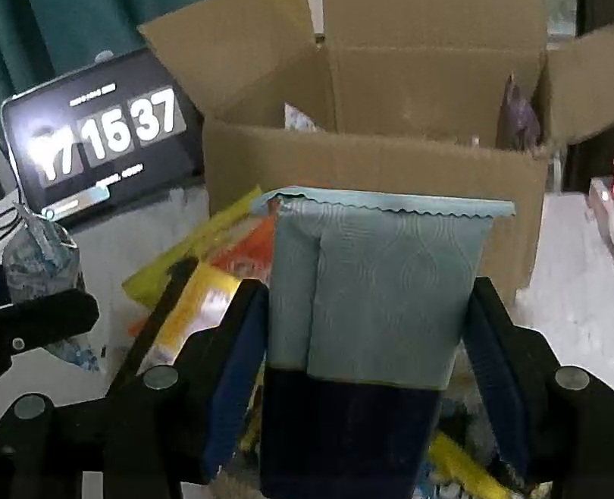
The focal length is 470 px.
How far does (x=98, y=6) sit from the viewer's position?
1.536 feet

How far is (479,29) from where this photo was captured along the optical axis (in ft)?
1.42

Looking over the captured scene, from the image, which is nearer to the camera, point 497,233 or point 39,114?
point 497,233

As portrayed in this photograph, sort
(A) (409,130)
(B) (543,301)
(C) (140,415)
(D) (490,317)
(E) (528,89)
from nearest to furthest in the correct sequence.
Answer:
(C) (140,415)
(D) (490,317)
(B) (543,301)
(E) (528,89)
(A) (409,130)

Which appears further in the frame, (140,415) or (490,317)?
(490,317)

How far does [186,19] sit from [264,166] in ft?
0.61

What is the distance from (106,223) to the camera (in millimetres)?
506

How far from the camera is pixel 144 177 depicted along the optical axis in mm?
516

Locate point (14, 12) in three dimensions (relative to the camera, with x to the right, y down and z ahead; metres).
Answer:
(-0.430, -0.306, 0.506)

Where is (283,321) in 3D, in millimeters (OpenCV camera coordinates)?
(-6, 18, 115)

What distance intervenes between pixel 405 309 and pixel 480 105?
440 mm

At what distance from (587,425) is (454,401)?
0.629ft

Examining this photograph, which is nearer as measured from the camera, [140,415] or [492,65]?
[140,415]

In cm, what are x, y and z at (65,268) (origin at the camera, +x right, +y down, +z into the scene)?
(-9.6, 1.1, 16.9)

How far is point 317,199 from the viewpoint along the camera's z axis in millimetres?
113

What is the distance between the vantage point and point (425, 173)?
0.29 m

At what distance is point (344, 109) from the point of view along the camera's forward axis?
0.56 m

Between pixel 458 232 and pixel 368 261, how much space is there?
0.88 inches

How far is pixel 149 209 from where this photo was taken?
0.52m

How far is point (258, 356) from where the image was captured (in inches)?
4.29

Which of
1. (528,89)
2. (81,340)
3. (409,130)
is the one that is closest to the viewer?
(81,340)

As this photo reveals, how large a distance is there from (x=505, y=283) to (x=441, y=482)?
14.6 cm

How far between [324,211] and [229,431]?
5.4cm
